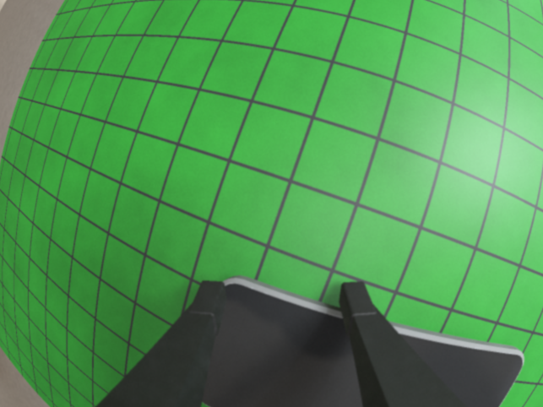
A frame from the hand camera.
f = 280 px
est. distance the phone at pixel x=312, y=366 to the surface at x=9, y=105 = 2.438m
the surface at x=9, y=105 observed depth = 1.330m
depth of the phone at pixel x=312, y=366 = 0.104m
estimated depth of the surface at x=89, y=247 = 0.142m
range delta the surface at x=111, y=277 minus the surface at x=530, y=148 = 0.046m
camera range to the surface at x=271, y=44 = 0.120m
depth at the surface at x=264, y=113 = 0.120m
